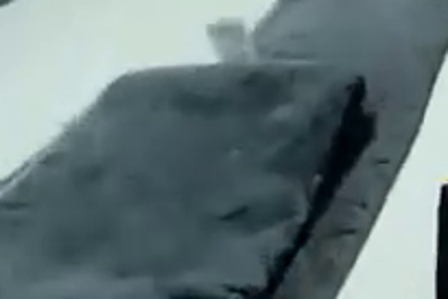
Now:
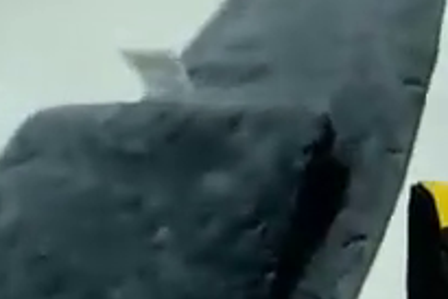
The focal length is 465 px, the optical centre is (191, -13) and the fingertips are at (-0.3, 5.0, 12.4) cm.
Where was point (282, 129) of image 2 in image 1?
[325, 79]
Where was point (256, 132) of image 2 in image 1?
[305, 82]
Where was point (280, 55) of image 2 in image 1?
[323, 44]
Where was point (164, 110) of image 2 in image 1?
[235, 69]
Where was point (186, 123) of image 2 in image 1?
[253, 77]
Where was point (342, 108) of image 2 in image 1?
[372, 77]
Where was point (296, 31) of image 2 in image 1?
[336, 26]
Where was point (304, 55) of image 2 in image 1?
[343, 43]
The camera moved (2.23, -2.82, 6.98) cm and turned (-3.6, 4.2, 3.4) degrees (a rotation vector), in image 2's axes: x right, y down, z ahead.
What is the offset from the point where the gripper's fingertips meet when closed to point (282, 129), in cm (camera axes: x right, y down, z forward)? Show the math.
In image 1: (325, 79)
Lens distortion: small
Corrected for the turn = (325, 79) rotated by (3.6, -4.2, -3.4) degrees = (292, 41)
Disparity in y = 41 - 129 = -88 px
Pixels from centre = 41 - (-13) = 54 px
Depth = (focal length * move down - pixels from centre * move ahead) / disparity = (465 * (-2.82) - 54 * 6.98) / (-88) = (-1311.3 - 376.92) / (-88) = -1688.22 / (-88) = 19.2 cm
Right of the camera ~ 4.0 cm
Down from the camera ~ 6.1 cm
Offset = (right, down, depth) - fingertips = (4.0, 6.1, 19.2) - (-0.3, 5.0, 12.4) = (4.3, 1.1, 6.8) cm
Would the fingertips close on that exact spot? no
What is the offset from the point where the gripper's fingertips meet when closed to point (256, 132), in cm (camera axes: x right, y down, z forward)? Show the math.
In image 1: (305, 82)
Lens distortion: small
Corrected for the turn = (305, 82) rotated by (3.6, -4.2, -3.4) degrees = (273, 45)
Disparity in y = 45 - 132 = -87 px
Pixels from centre = 45 - (-13) = 58 px
Depth = (focal length * move down - pixels from centre * move ahead) / disparity = (465 * (-2.82) - 58 * 6.98) / (-87) = (-1311.3 - 404.84) / (-87) = -1716.14 / (-87) = 19.7 cm
Right of the camera ~ 2.9 cm
Down from the camera ~ 6.4 cm
Offset = (right, down, depth) - fingertips = (2.9, 6.4, 19.7) - (-0.3, 5.0, 12.4) = (3.2, 1.4, 7.3) cm
Would the fingertips close on that exact spot? no
